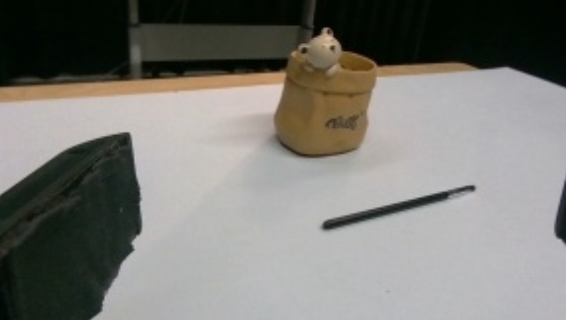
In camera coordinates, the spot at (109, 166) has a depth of 8.0 centimetres.
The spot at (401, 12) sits 204.9 centimetres from the camera.
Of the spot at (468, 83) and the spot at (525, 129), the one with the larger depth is the spot at (468, 83).
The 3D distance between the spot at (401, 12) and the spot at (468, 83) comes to 157.4 centimetres.
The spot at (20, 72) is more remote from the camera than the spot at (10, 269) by 186.9 centimetres.
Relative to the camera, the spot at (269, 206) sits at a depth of 30.0 centimetres.
